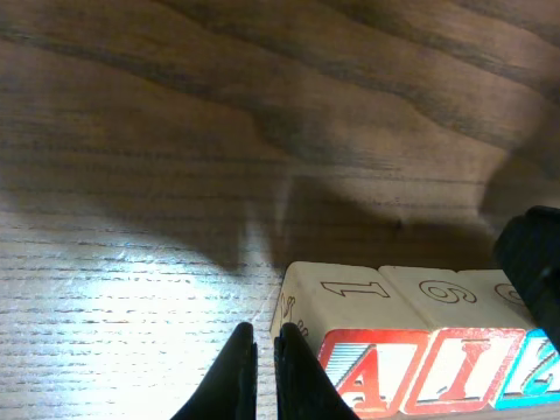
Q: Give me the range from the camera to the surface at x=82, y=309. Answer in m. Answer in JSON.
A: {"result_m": 0.100}
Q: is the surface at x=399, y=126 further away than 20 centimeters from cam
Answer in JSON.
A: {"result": false}
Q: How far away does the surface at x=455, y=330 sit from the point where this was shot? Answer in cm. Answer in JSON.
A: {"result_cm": 9.7}
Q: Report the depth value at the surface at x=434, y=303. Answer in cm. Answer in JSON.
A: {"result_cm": 10.5}
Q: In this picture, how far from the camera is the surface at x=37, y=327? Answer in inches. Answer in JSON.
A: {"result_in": 3.9}
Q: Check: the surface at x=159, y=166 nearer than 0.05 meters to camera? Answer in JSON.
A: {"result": false}
